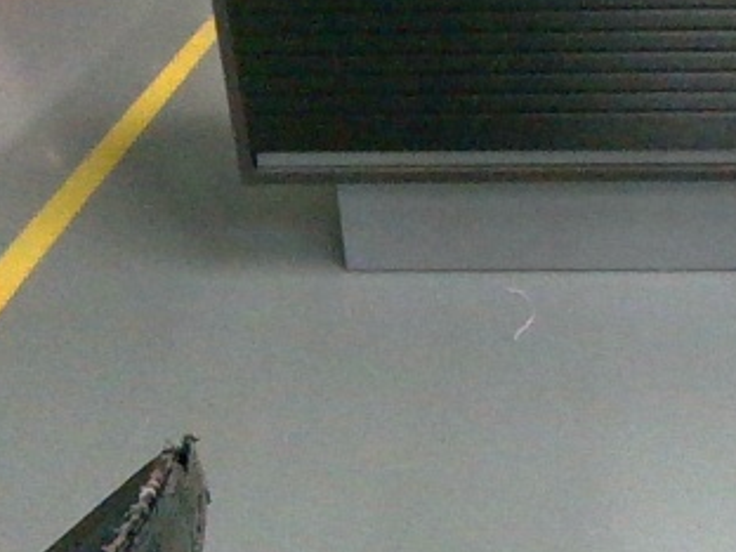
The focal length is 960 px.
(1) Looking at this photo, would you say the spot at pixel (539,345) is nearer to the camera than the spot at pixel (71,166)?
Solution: yes
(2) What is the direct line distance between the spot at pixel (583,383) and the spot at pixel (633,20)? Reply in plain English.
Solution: Measured in 3D, the distance from the spot at pixel (583,383) to the spot at pixel (633,20) is 0.38 metres.
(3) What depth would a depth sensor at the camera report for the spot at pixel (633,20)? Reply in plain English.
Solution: The spot at pixel (633,20) lies at roughly 0.95 metres from the camera.
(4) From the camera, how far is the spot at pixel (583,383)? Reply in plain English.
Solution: The spot at pixel (583,383) sits 0.98 metres from the camera.
